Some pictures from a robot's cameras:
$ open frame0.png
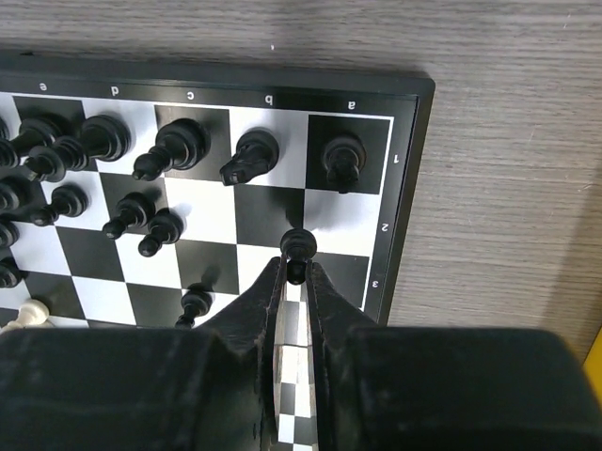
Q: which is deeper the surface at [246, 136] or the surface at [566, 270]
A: The surface at [566, 270].
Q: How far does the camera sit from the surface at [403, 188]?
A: 0.154 metres, roughly.
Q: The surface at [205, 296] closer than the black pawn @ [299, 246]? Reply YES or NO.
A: NO
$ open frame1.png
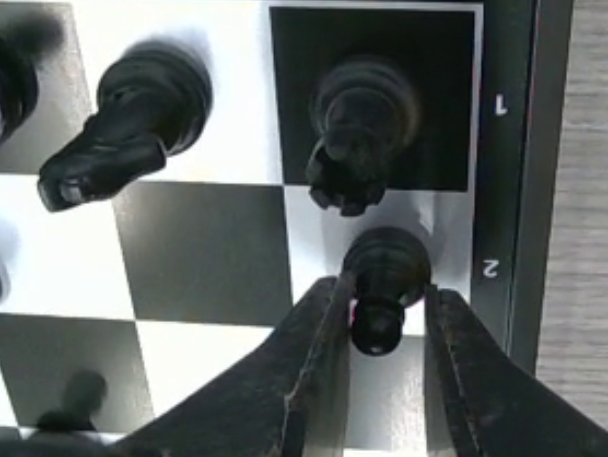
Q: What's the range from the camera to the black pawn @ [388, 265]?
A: 0.147 metres from the camera.
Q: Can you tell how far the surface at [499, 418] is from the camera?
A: Roughly 0.086 metres.
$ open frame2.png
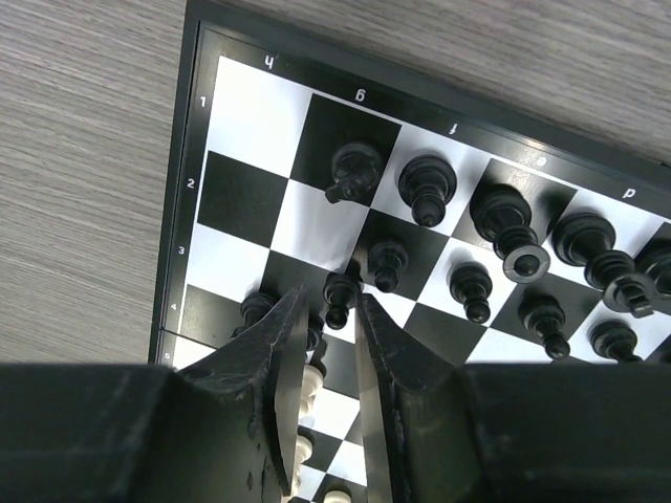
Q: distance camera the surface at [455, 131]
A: About 0.134 metres.
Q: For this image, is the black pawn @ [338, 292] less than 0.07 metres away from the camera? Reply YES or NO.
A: NO
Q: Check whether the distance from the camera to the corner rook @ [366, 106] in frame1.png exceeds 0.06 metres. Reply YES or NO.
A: YES
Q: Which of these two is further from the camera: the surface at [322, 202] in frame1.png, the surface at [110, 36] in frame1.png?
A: The surface at [110, 36] in frame1.png is further away.
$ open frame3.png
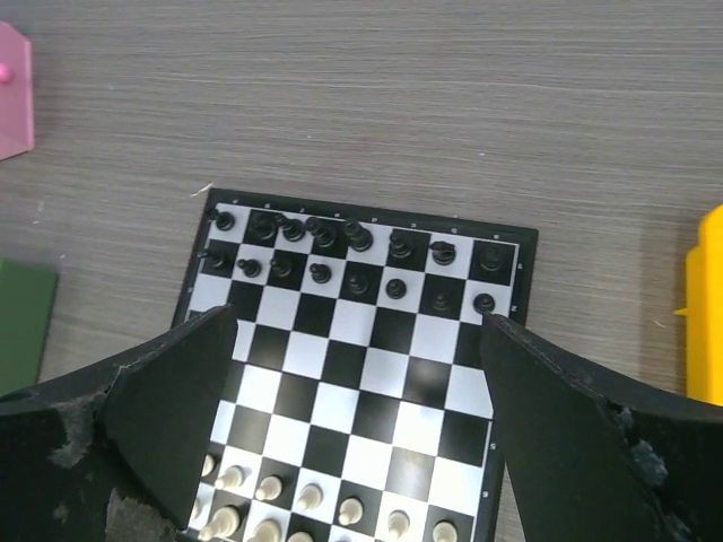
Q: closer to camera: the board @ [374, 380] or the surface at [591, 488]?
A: The surface at [591, 488] is closer to the camera.
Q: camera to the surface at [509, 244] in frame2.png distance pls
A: Roughly 0.117 metres from the viewpoint.
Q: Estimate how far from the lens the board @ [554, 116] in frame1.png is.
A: Roughly 0.134 metres.
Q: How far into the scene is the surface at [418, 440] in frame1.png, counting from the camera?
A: Close to 0.176 metres.
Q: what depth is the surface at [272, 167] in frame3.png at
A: It's 0.404 metres away.
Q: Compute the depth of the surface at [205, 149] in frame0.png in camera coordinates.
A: The surface at [205, 149] in frame0.png sits about 0.155 metres away.
